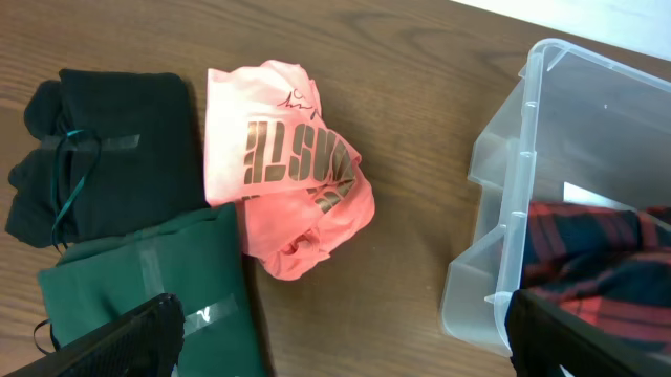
Operator: Along the gripper's pointing direction, would the container seen at (x=577, y=134) lie beyond a 500 mm advance?
Robot: Nope
Operator: am i left of the container seen at (x=577, y=134)
Robot: Yep
Operator: distance from camera to the green garment seen at (x=94, y=287)? Answer in millimetres. A rough figure will do.
Robot: Approximately 236 mm
Operator: Compute the distance along the gripper's forward axis from the finger tips to the pink garment seen at (x=280, y=162). Answer in millimetres. A rough figure will do.
Robot: Approximately 218 mm
Operator: In the direction the gripper is pointing, how far off is the black garment seen at (x=143, y=187)? Answer in millimetres. A rough figure will do.
Robot: Approximately 187 mm
Operator: gripper has to go right for the pink garment seen at (x=280, y=162)?
Robot: Nope
